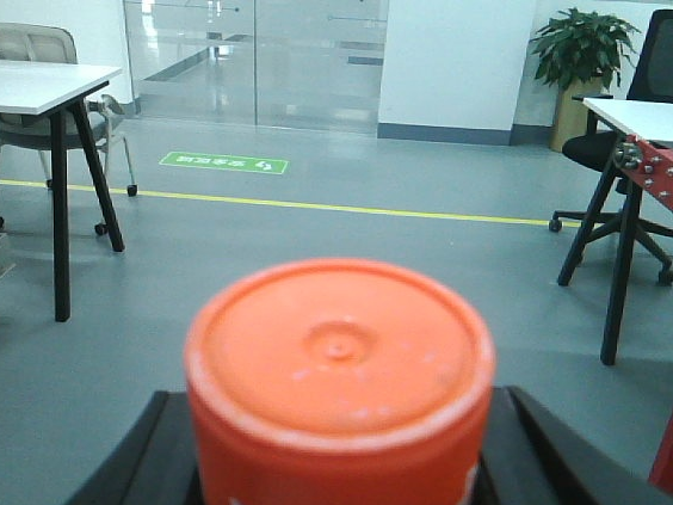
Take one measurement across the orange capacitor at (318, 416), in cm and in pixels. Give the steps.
Actual span ≈ 3.8 cm
Edge pixels: (192, 416), (487, 416)
Span in the image = 487 - 192 = 295 px
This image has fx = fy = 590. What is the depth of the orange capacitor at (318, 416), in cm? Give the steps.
Distance from the camera = focal length * actual span / span in the image = 590 * 3.8 / 295 = 7.6 cm
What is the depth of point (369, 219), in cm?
296.8
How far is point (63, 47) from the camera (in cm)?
235.5
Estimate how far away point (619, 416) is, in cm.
171.1
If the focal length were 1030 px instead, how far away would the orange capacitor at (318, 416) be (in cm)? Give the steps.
Distance from the camera = focal length * actual span / span in the image = 1030 * 3.8 / 295 = 13.3 cm
